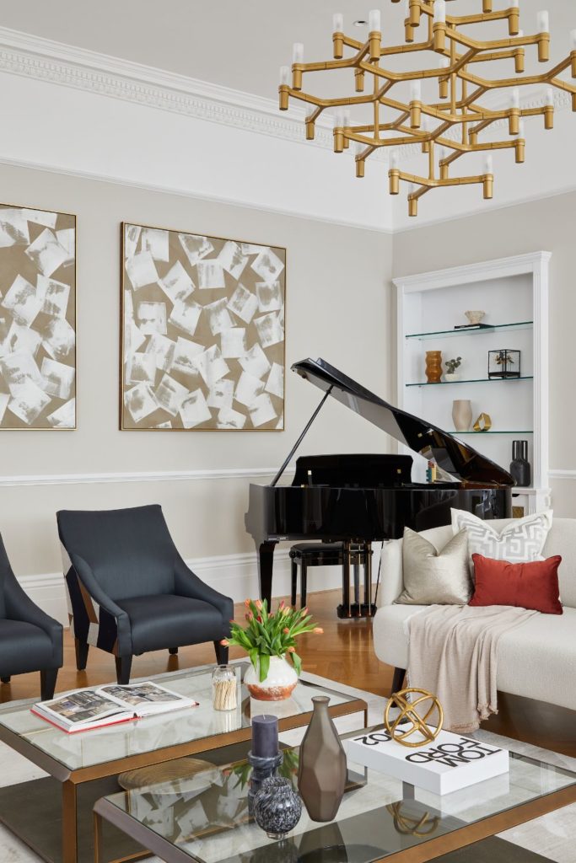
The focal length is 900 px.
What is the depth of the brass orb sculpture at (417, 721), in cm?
258.8
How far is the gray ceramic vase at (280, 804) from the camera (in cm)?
213.7
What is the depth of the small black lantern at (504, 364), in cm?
681.6
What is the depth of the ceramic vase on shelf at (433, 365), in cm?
735.2
